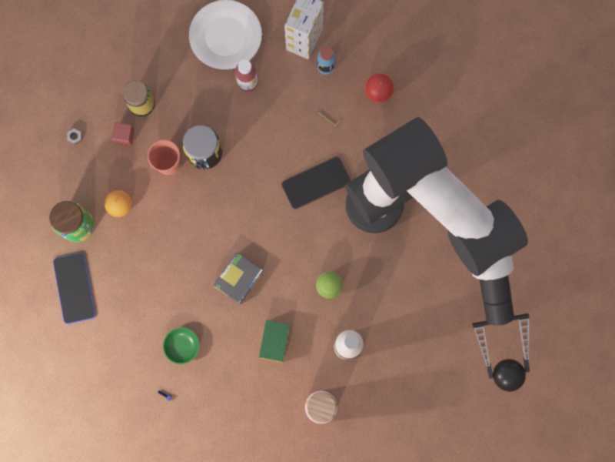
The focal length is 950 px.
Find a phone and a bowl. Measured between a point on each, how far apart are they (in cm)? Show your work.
Phone: at (74, 288), depth ≈ 223.8 cm
Bowl: at (181, 346), depth ≈ 222.1 cm
Offset across the image ≈ 28.6 cm
Depth offset = 223.8 - 222.1 = 1.7 cm
Distance = √(offset across the image² + depth offset²) = √(28.6² + 1.7²) = 28.7 cm
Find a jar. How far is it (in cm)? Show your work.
Position in the image: (320, 406)
Opposite edges: (305, 407), (337, 407)
Size in pixels = 337 - 305 = 32 px
Physical size ≈ 6.9 cm
Distance = focal length · physical size / size in pixels = 950 · 6.9 / 32 = 204.8 cm
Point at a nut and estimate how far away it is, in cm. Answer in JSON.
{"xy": [73, 132], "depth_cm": 229.8}
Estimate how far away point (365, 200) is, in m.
2.06
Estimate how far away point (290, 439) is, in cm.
219.0
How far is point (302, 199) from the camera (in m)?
2.27
